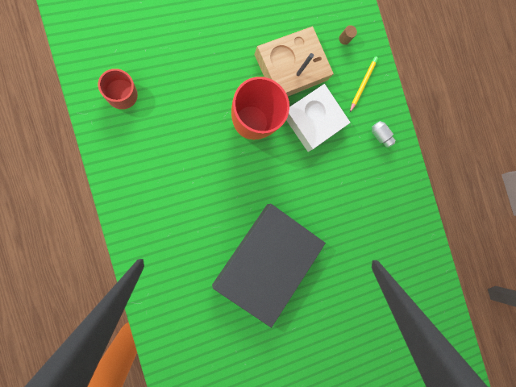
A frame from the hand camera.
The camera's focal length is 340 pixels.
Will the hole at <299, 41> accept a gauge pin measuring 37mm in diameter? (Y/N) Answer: N
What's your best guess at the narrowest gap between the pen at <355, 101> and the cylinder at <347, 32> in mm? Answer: 50
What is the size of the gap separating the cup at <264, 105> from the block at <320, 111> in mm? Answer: 20
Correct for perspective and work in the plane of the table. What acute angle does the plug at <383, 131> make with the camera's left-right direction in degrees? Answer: 50
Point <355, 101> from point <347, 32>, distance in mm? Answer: 112
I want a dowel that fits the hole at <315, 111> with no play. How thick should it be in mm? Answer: 36
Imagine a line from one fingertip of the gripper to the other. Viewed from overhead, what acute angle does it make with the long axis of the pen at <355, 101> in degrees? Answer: 63
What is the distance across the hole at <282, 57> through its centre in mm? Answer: 42
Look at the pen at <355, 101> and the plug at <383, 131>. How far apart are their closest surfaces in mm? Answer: 44
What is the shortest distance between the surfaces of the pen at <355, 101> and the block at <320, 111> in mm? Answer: 21
